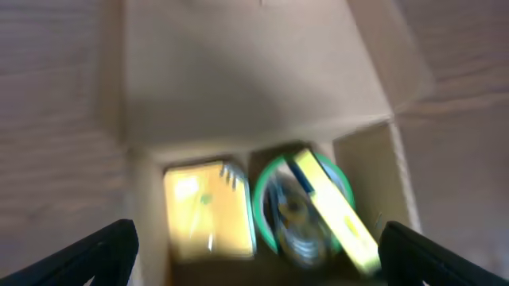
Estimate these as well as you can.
Q1. Let's figure out how wide the yellow highlighter seen at (x=329, y=202) is. (Unit: cm) Just the number.
A1. 2.4

Q2. How long is the yellow highlighter seen at (x=329, y=202) in reality, in cm? Just the number.
A2. 11.2

